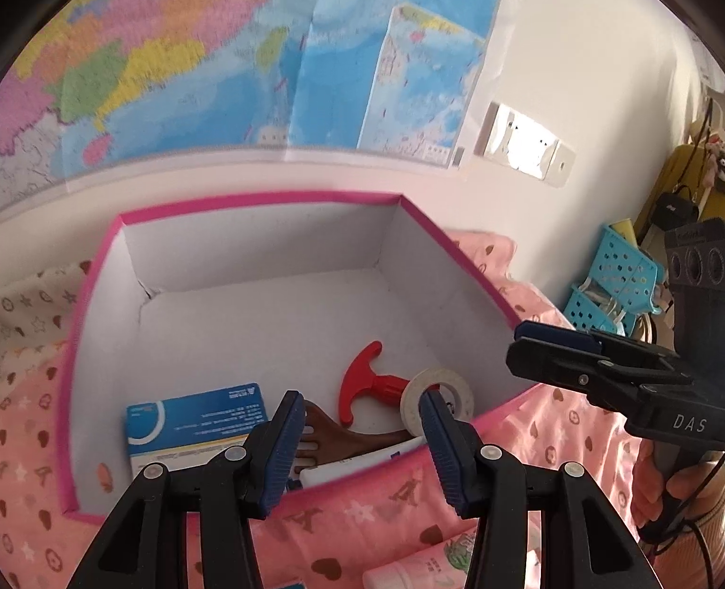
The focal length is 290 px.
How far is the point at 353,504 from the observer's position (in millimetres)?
167

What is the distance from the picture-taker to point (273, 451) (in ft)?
0.246

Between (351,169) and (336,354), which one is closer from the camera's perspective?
(336,354)

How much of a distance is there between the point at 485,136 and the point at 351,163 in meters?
0.194

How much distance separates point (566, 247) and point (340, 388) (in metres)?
0.673

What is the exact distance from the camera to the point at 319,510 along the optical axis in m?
0.159

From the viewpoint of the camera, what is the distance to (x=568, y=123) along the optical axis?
348 millimetres

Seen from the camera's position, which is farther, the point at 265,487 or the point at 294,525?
the point at 294,525

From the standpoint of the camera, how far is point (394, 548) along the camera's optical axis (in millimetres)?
144

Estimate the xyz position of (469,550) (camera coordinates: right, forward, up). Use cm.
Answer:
(7.1, 12.6, -16.5)

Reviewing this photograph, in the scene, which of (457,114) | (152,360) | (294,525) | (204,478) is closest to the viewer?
(204,478)

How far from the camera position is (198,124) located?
206 millimetres

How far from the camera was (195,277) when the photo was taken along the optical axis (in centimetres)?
26.8

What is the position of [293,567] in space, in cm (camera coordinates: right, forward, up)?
(-4.5, 12.2, -17.4)

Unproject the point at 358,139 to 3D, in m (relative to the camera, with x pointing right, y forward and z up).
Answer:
(-0.005, 0.283, 0.167)

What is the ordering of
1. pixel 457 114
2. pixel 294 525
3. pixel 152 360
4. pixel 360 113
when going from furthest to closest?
pixel 457 114 → pixel 360 113 → pixel 152 360 → pixel 294 525

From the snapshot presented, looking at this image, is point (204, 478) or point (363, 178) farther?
point (363, 178)

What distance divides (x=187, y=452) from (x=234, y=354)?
105mm

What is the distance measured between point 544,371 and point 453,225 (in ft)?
1.122

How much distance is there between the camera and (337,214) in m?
0.293

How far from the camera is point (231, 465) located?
0.065 m

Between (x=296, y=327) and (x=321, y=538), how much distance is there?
0.189 meters

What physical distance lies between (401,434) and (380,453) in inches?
1.00
